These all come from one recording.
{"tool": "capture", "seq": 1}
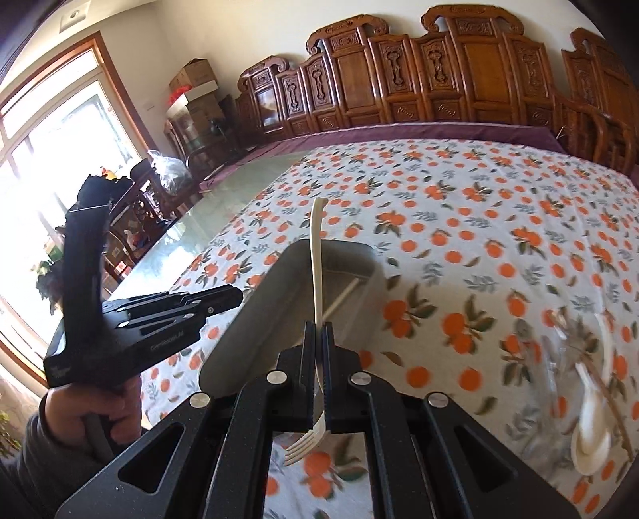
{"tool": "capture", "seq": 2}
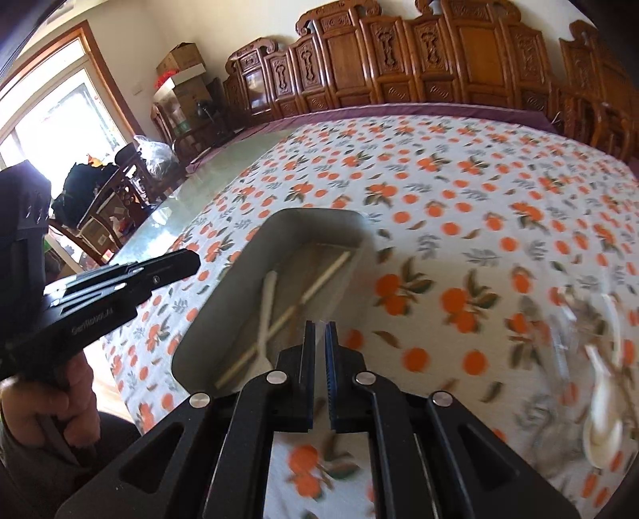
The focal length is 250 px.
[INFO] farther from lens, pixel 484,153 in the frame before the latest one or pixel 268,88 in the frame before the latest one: pixel 268,88 in the frame before the latest one
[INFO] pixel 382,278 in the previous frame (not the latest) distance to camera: 9.7 in
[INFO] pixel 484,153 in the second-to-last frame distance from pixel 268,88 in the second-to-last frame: 61.8 in
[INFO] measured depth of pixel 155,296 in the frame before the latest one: 7.3 in
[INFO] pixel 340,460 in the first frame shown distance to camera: 6.4 in
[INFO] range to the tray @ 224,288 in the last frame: 9.0 in
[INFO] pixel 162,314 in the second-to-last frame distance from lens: 5.8 in
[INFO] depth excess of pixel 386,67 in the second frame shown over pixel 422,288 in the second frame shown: 26.3 in
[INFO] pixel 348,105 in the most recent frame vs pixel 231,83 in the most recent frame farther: pixel 231,83 in the most recent frame
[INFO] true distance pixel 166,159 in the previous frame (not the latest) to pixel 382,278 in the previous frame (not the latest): 79.6 in
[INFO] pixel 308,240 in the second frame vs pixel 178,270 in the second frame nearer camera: pixel 178,270 in the second frame
